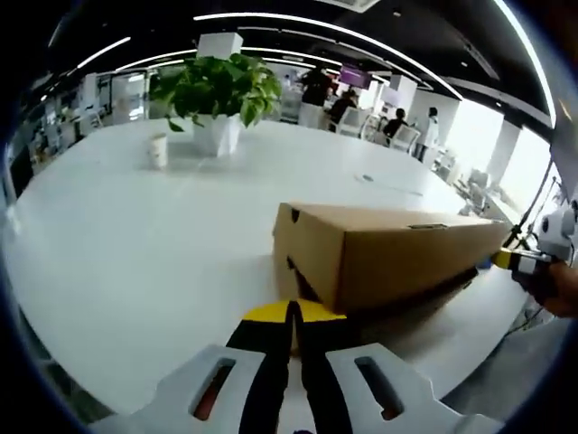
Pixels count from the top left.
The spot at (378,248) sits 3 in from the camera.
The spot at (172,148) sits 20 in from the camera.
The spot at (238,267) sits 10 in from the camera.
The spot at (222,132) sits 18 in from the camera.
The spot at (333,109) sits 99 in from the camera.
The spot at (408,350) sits 7 in from the camera.
